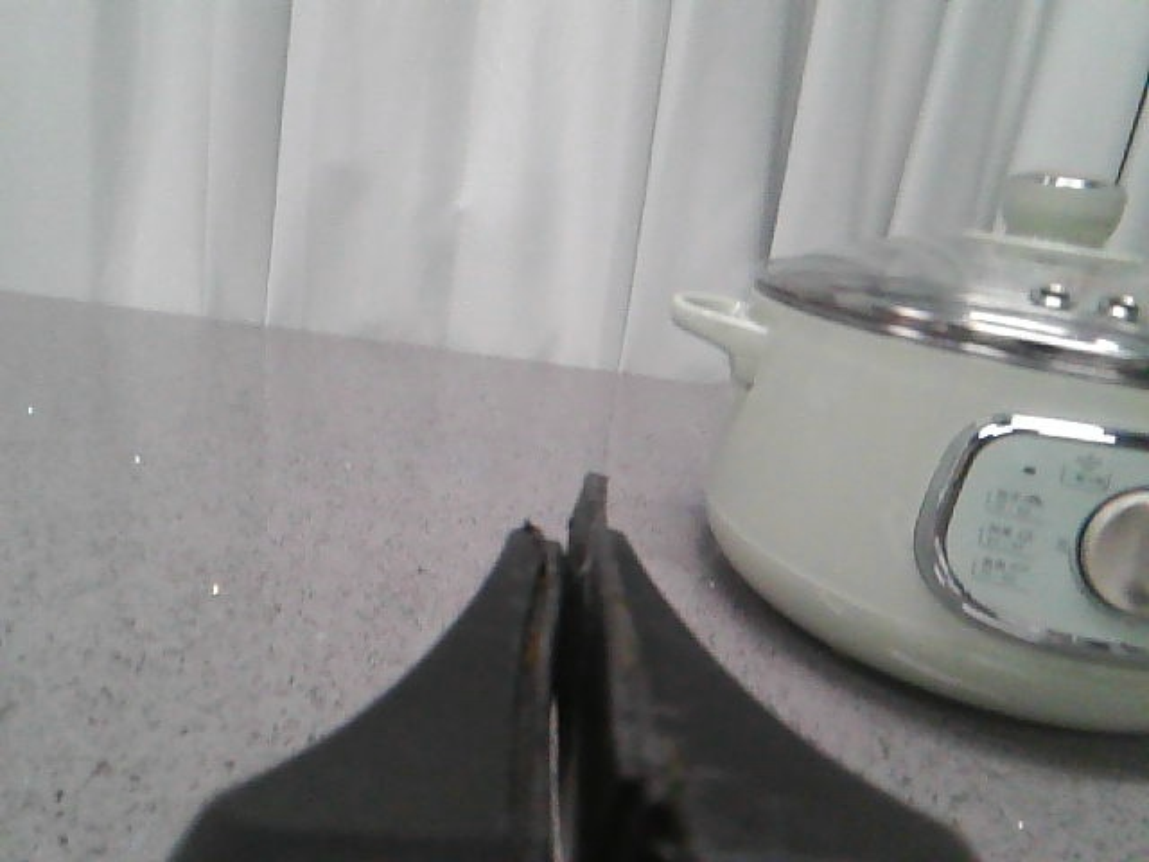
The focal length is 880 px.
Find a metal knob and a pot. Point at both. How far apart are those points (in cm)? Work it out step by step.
Metal knob: at (1115, 537), depth: about 27.6 cm
Pot: at (927, 485), depth: about 30.3 cm
Difference across the image: about 4.9 cm
Depth difference = 30.3 - 27.6 = 2.7 cm
Distance = sqrt(difference across the image^2 + depth difference^2) = sqrt(4.9^2 + 2.7^2) = 5.6 cm
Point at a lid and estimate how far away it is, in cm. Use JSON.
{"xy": [1034, 304], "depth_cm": 30.7}
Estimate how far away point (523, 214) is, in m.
0.763
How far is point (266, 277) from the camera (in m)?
0.767
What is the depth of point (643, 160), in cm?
74.5
